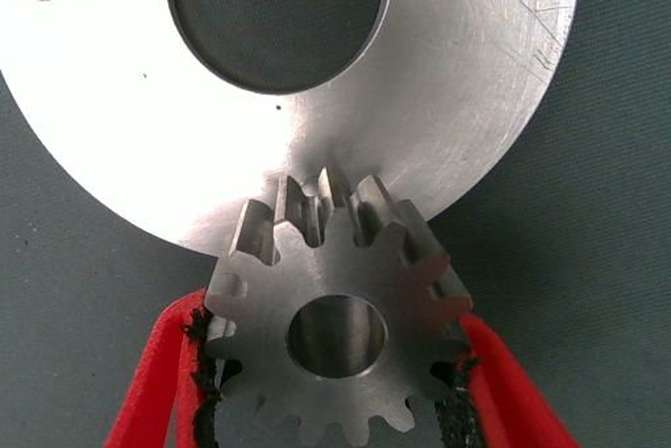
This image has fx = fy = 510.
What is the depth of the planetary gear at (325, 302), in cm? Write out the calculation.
Physical size ≈ 3.9 cm
Edge pixels: (224, 255), (451, 362)
Apparent size = √((451 - 224)² + (362 - 255)²) = 251 px
Distance = focal length × physical size / apparent size = 510 × 3.9 / 251 = 7.9 cm
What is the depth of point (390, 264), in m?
0.08
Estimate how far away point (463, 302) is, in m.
0.08
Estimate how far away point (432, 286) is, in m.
0.08
